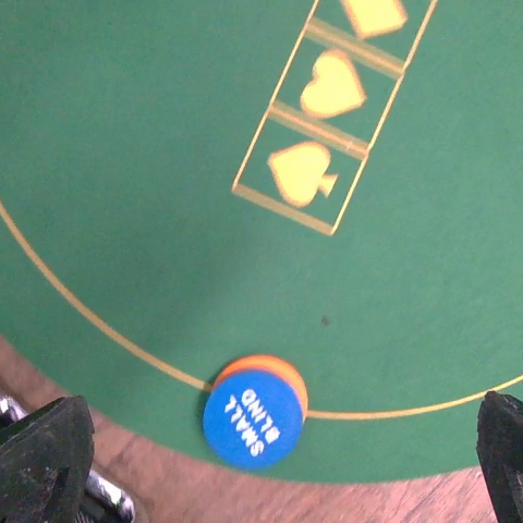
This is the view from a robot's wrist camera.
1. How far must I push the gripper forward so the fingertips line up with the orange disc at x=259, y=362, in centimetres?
10.0 centimetres
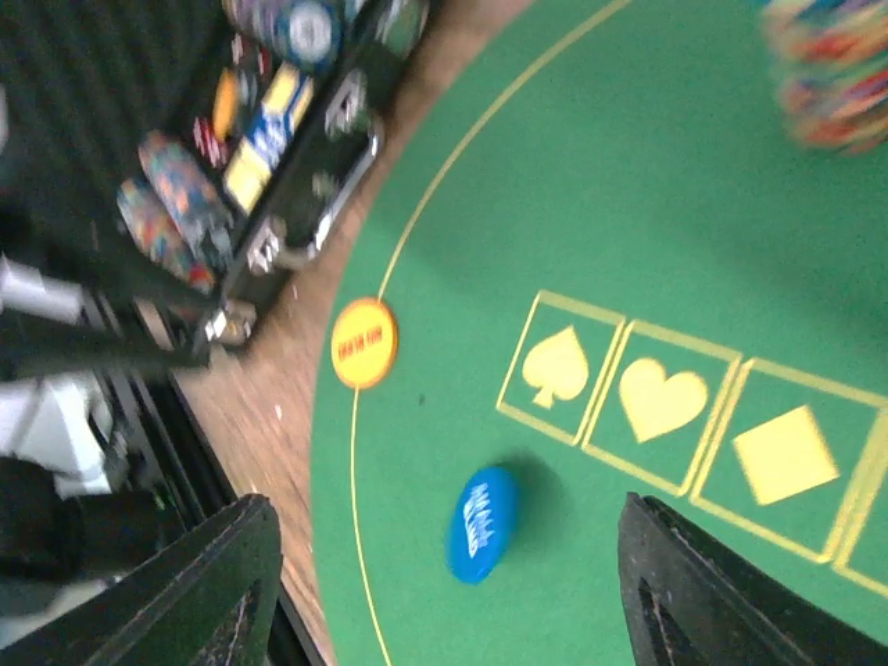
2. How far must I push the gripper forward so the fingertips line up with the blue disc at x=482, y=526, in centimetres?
9.7 centimetres
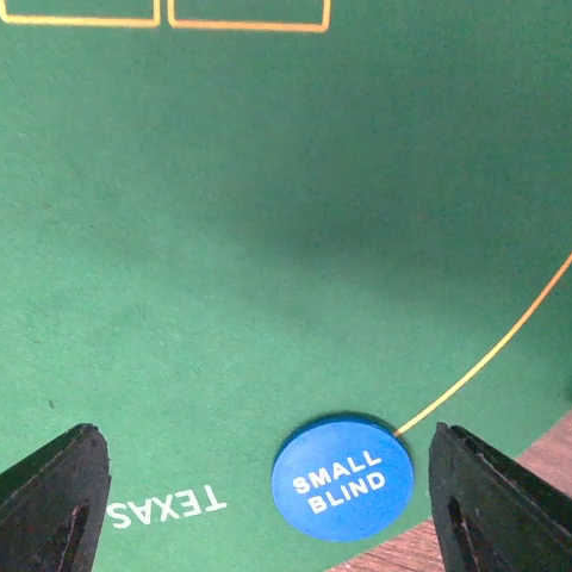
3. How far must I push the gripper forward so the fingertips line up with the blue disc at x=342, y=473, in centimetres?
4.5 centimetres
